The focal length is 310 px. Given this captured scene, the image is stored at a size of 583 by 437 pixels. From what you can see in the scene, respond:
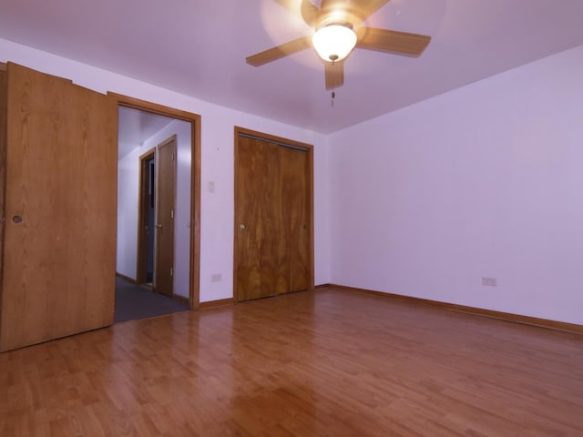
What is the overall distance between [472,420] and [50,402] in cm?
208

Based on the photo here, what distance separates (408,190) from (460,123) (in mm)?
954

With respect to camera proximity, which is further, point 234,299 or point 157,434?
point 234,299

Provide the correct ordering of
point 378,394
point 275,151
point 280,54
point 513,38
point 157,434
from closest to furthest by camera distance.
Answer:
1. point 157,434
2. point 378,394
3. point 280,54
4. point 513,38
5. point 275,151

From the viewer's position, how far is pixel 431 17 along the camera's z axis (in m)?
2.27

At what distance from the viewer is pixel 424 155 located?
12.5ft

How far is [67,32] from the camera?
2443 mm

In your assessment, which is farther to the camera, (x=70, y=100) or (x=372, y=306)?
(x=372, y=306)

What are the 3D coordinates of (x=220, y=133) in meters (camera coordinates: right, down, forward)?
(-0.89, -1.07, 3.87)

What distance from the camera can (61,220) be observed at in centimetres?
254

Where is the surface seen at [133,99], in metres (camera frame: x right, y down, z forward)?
(-1.63, -1.23, 3.16)

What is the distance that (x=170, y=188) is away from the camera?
14.4 ft

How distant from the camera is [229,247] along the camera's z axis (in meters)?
3.86

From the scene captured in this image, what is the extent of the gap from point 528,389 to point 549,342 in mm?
1007

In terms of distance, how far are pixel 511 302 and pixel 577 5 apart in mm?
2491

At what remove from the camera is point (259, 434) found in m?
1.32

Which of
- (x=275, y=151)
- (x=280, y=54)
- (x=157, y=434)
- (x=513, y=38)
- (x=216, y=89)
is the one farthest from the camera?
(x=275, y=151)

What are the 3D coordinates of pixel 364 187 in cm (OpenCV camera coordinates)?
(107, -46, 448)

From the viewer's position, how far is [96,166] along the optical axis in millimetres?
2777

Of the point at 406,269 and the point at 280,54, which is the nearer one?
the point at 280,54

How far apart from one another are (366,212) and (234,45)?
2.78 metres

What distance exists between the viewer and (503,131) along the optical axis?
3137 mm

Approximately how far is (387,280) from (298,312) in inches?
56.1
